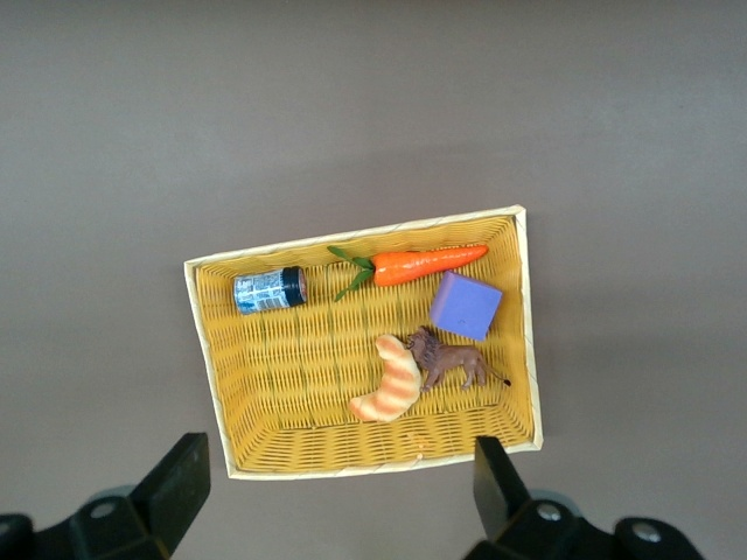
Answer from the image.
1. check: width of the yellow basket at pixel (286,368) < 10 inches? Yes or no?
no
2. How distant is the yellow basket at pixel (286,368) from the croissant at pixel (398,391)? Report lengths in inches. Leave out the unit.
6.0
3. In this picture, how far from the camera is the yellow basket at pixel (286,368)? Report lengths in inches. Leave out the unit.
23.4
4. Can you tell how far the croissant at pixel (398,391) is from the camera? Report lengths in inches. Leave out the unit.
22.0
